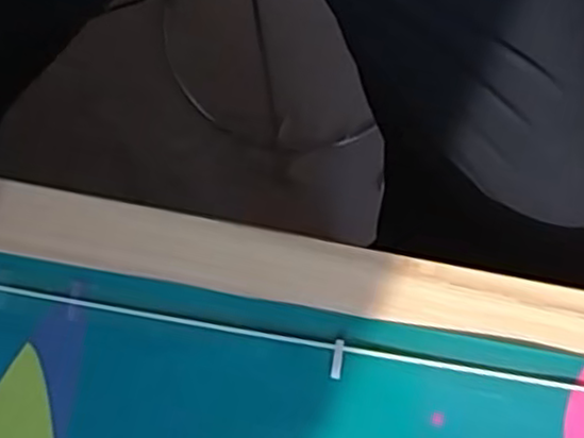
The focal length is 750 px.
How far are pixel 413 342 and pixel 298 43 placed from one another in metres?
0.609

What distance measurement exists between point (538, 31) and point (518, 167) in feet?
0.231

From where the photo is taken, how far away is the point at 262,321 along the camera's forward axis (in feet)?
1.160

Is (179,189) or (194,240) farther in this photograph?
(179,189)

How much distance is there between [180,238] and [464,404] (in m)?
0.152

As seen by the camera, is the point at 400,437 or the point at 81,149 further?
the point at 81,149

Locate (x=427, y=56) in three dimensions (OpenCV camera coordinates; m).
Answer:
(0.073, -0.087, 0.395)

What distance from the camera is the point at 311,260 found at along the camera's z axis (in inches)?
13.97

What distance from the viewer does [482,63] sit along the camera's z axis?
1.249 feet

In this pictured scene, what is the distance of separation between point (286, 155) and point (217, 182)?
9.4 cm

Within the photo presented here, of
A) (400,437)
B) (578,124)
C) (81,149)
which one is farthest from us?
(81,149)

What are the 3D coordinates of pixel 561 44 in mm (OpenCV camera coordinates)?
(137, -89, 372)

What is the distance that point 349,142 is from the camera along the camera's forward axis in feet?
2.970

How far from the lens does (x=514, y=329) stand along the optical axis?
1.140 feet

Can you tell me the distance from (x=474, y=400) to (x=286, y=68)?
618mm

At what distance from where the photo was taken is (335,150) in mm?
907

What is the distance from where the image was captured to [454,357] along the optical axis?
13.64 inches

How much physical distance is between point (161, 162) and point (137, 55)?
0.136m

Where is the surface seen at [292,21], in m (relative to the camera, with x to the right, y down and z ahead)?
(0.000, -0.237, 0.886)

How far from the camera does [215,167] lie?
935 millimetres

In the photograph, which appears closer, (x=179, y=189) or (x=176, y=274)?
(x=176, y=274)

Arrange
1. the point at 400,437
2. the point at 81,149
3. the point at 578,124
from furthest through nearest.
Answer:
the point at 81,149
the point at 578,124
the point at 400,437

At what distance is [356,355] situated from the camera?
345 mm
